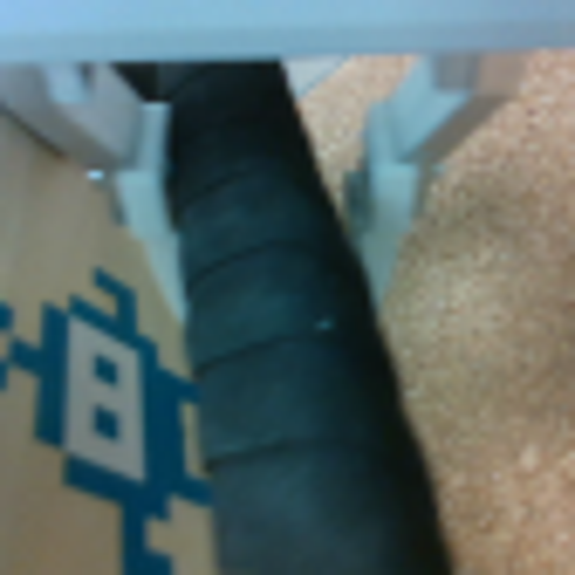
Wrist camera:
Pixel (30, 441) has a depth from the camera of 12.1 centimetres.
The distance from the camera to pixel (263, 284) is 12.0 centimetres.
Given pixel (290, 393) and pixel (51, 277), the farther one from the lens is pixel (51, 277).
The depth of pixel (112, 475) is 13.2 centimetres.
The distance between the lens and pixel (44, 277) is 13.9 centimetres.
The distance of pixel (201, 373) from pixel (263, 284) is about 1.8 centimetres.
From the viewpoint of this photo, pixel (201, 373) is 12.0 centimetres away.
